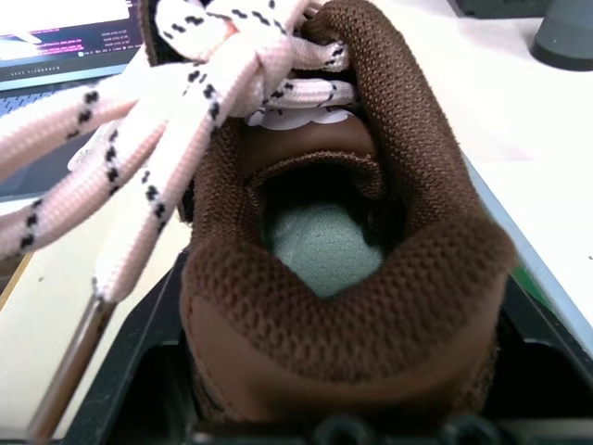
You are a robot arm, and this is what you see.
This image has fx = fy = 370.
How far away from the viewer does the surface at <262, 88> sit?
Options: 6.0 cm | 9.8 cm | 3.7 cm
6.0 cm
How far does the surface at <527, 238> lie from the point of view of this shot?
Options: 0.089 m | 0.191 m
0.191 m
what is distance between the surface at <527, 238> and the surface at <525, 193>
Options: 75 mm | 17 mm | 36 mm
36 mm
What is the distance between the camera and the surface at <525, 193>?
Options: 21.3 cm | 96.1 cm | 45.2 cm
21.3 cm
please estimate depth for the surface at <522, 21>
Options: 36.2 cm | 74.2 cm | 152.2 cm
36.2 cm
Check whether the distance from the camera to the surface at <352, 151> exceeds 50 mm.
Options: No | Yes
Yes
